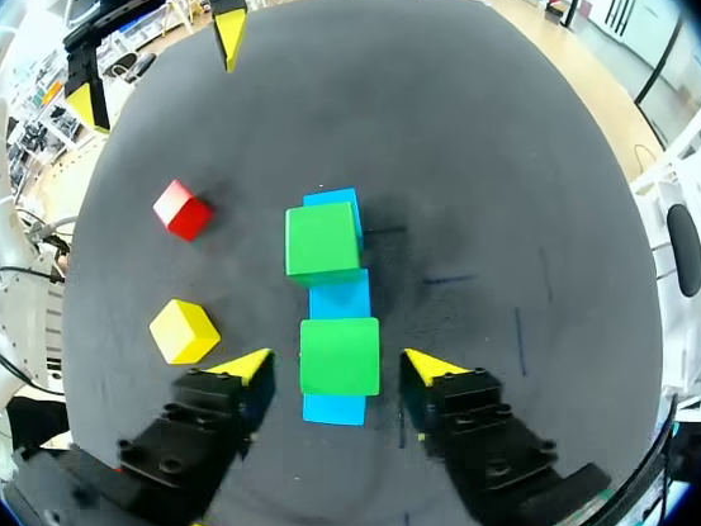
Input: Which is closer: the green cube located at 340,356, pixel 405,469?
Output: The green cube located at 340,356
Input: How far does pixel 519,273 lie from the point of view of this shot (mm)?
Output: Roughly 154 mm
Input: Give me the depth of pixel 413,254. Answer in mm.
Output: Roughly 164 mm
Input: From the camera, how far is pixel 171,83 (mm)?
Output: Roughly 259 mm
Input: What's the depth to pixel 322,242 (mm)?
Output: Roughly 109 mm
Input: Compared with pixel 200,375, is pixel 268,266 closer to the camera? Reply YES or NO.
Output: NO
